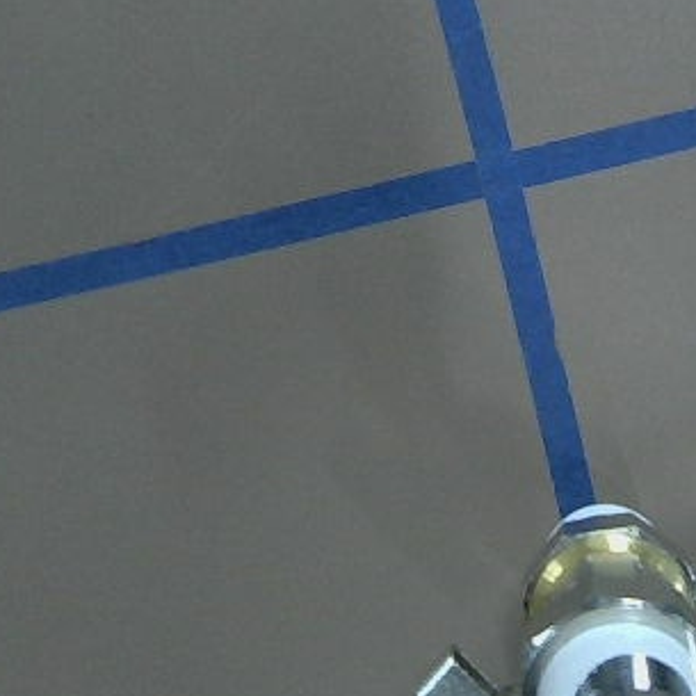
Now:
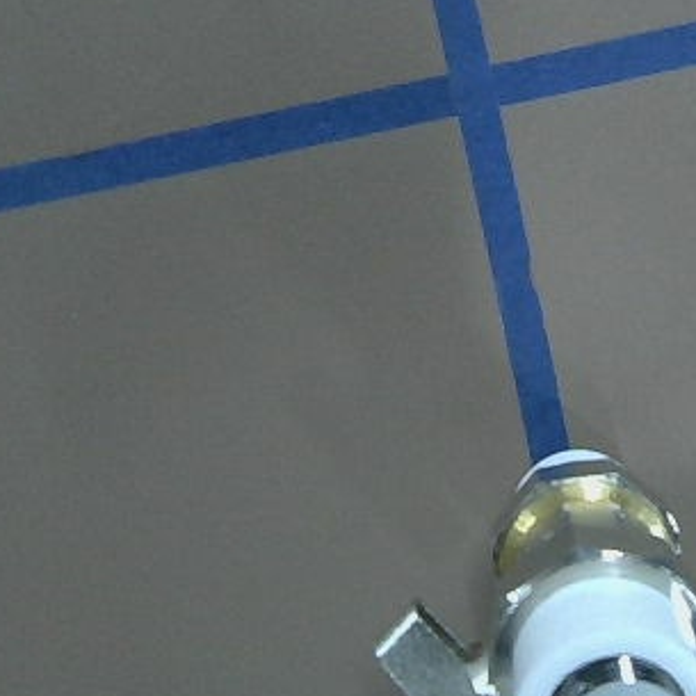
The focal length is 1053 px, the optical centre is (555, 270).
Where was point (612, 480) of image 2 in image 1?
[633, 533]
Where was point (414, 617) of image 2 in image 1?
[450, 662]
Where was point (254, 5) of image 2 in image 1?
[295, 101]
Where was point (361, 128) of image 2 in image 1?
[396, 212]
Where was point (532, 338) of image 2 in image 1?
[559, 402]
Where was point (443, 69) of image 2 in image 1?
[471, 156]
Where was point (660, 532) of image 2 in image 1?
[676, 582]
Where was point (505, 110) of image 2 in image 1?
[528, 192]
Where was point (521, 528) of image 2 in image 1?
[549, 577]
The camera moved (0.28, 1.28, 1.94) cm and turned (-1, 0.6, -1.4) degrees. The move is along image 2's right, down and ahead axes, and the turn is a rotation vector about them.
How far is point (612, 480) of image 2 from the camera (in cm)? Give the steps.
Match in image 1: (633, 533)
Lens distortion: small
Corrected for the turn = (633, 533) rotated by (1, -0.6, 1.4) degrees = (615, 515)
Disparity in y = 515 − 480 = 35 px
Pixels from centre = 515 − 270 = 245 px
Depth = (focal length × move down − pixels from centre × move ahead) ÷ disparity = (1053 × 1.28 − 245 × 1.94) ÷ 35 = (1347.84 − 475.3) ÷ 35 = 872.54 ÷ 35 = 24.9 cm
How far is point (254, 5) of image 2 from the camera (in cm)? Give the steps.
Match in image 1: (295, 101)
Lens distortion: small
Corrected for the turn = (295, 101) rotated by (1, -0.6, 1.4) degrees = (287, 75)
Disparity in y = 75 − 5 = 70 px
Pixels from centre = 75 − 270 = -195 px
Depth = (focal length × move down − pixels from centre × move ahead) ÷ disparity = (1053 × 1.28 − (-195) × 1.94) ÷ 70 = (1347.84 − (-378.3)) ÷ 70 = 1726.14 ÷ 70 = 24.7 cm
